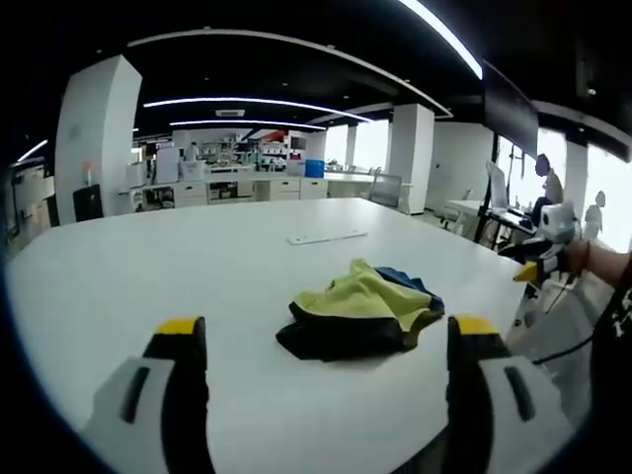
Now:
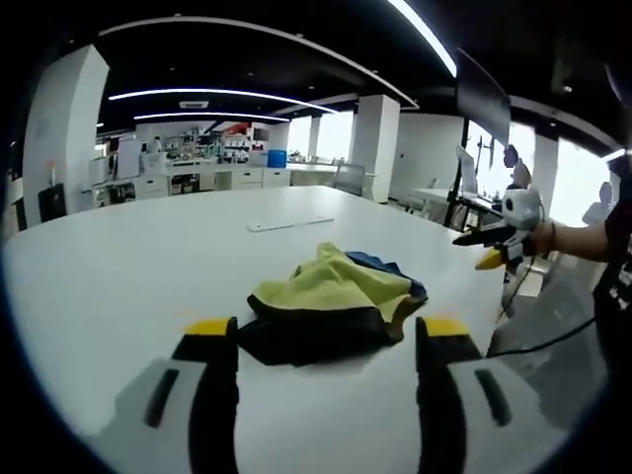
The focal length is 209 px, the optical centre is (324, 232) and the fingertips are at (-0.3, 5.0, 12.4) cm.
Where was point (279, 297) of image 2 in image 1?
[316, 305]
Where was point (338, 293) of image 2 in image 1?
[365, 305]
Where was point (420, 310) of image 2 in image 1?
[437, 322]
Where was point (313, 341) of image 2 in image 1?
[340, 343]
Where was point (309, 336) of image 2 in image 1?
[338, 338]
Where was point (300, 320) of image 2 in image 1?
[331, 325]
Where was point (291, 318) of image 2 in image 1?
[324, 323]
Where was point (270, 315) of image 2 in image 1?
[306, 320]
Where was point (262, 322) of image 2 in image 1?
[300, 325]
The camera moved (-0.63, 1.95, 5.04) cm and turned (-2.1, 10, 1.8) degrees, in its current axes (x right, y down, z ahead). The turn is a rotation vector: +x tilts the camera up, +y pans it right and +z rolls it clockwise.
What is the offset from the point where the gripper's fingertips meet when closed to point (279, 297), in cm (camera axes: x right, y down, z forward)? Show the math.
In image 1: (316, 305)
Lens distortion: small
Without the rotation = (316, 305) rotated by (2.1, -10, -1.8) degrees = (281, 299)
Parallax in x = 281 - 279 = 2 px, too small to triangulate
Estimated depth ~ 26.1 cm
Right of the camera ~ -5.9 cm
Down from the camera ~ 8.6 cm
From the fingertips = (right, down, depth) - fingertips = (-5.9, 8.6, 26.1) - (-0.3, 5.0, 12.4) = (-5.6, 3.6, 13.7) cm
If I closed now, would that point be between the fingertips? no
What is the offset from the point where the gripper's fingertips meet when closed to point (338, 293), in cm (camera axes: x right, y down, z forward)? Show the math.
In image 1: (365, 305)
Lens distortion: small
Without the rotation = (365, 305) rotated by (2.1, -10, -1.8) degrees = (330, 294)
Parallax in x = 330 - 338 = -8 px, too small to triangulate
Estimated depth ~ 26.6 cm
Right of the camera ~ 1.8 cm
Down from the camera ~ 8.0 cm
From the fingertips = (right, down, depth) - fingertips = (1.8, 8.0, 26.6) - (-0.3, 5.0, 12.4) = (2.1, 3.0, 14.2) cm
If I closed now, would that point be between the fingertips? no
